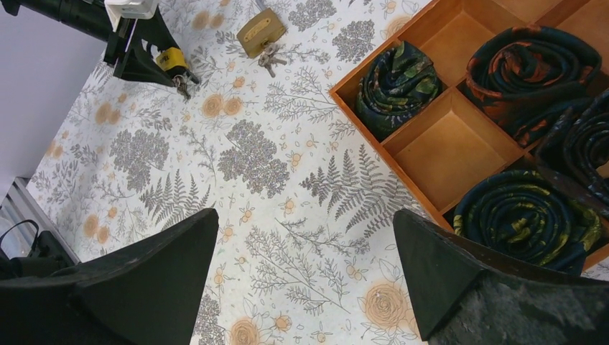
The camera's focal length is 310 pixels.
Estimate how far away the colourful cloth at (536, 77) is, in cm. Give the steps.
Real span ≈ 7.9 cm
Edges: (492, 38), (567, 106)
Apparent span = √((567 − 492)² + (106 − 38)²) = 101 px
Distance = focal length × real span ÷ apparent span = 310 × 7.9 ÷ 101 = 24.2 cm
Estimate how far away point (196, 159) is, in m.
0.464
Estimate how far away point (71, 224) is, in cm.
55.5
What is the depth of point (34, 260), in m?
0.492
